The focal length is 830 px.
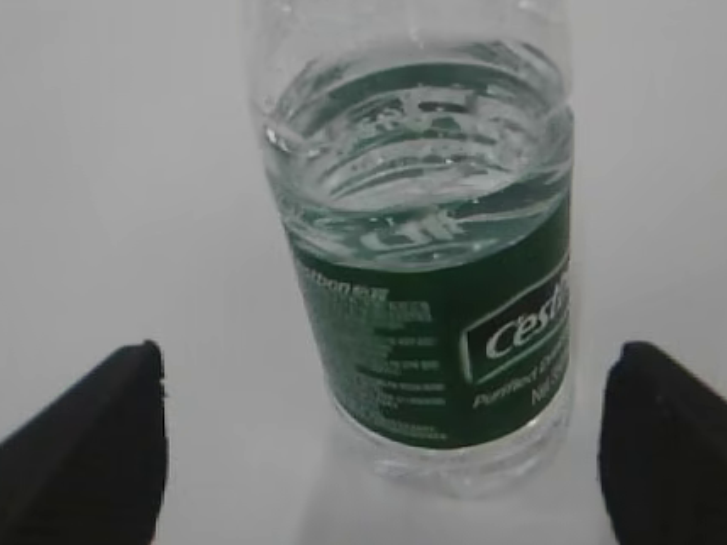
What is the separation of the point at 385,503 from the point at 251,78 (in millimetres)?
209

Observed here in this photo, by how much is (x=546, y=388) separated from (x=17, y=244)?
0.202 meters

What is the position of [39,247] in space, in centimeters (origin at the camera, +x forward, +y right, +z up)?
(29.4, -11.3, 0.9)

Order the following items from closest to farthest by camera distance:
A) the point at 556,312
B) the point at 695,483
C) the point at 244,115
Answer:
the point at 695,483, the point at 556,312, the point at 244,115

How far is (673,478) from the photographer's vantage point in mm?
96

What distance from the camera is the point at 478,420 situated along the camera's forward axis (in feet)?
0.570

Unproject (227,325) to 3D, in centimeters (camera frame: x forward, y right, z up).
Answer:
(25.4, -4.1, -1.6)

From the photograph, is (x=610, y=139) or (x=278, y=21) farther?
(x=278, y=21)

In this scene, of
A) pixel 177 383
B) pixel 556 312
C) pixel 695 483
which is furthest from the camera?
pixel 177 383

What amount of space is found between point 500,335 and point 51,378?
15.0 cm

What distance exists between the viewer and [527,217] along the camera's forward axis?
149mm

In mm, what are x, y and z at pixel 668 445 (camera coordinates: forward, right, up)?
(97, 35, -20)

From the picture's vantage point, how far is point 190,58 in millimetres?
371

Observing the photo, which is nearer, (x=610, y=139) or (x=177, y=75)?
(x=610, y=139)

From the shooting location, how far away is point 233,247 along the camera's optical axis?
278 millimetres

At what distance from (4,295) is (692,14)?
28.3 centimetres

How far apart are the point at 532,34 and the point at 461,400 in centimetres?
22.0

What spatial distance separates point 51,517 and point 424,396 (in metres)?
0.093

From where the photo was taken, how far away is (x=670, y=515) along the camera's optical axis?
9.8 centimetres

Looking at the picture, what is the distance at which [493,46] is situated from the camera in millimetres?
340

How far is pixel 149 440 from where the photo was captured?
0.115 meters

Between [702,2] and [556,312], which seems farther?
[702,2]

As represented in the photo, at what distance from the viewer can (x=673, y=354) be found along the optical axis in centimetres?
22.0
